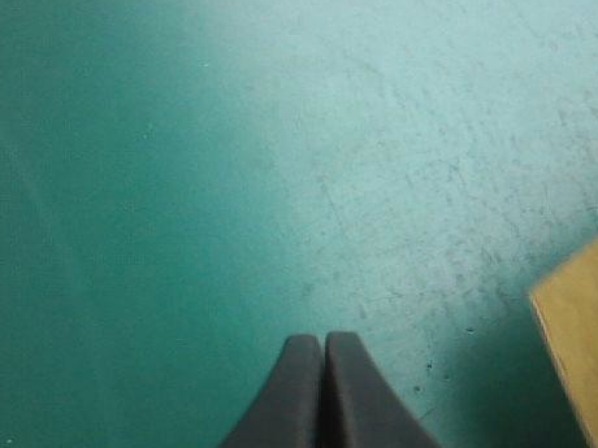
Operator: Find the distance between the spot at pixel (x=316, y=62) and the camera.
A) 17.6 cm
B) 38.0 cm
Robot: B
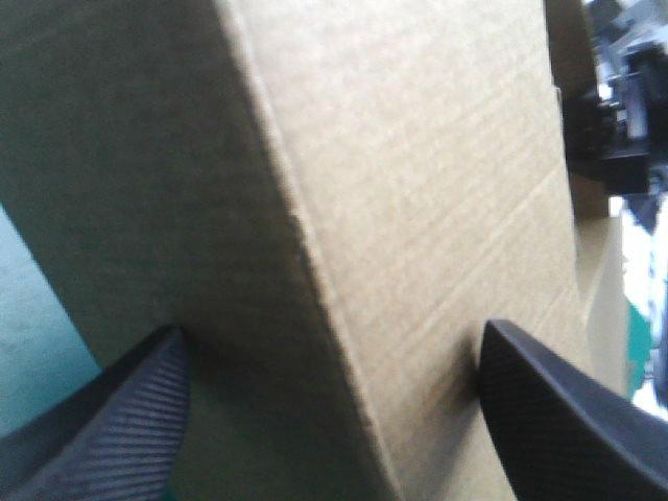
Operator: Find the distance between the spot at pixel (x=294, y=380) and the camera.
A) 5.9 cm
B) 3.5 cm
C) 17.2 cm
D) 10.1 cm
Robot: D
